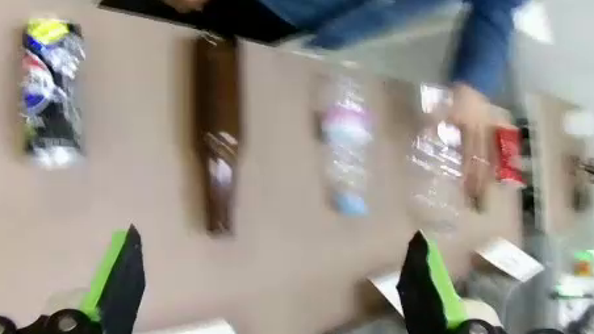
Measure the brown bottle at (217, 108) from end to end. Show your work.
Physical size ≈ 18.8 cm
Endpoints: (216, 35), (220, 233)
Size in the image = √((220 − 216)² + (233 − 35)²) = 198 px
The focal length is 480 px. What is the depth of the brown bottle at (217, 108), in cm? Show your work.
Depth = focal length × physical size / size in the image = 480 × 18.8 / 198 = 45.6 cm
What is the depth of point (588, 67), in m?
2.85
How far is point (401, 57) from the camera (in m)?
2.34
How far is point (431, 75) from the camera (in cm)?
251.2
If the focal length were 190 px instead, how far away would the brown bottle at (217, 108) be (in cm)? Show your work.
Depth = focal length × physical size / size in the image = 190 × 18.8 / 198 = 18.0 cm
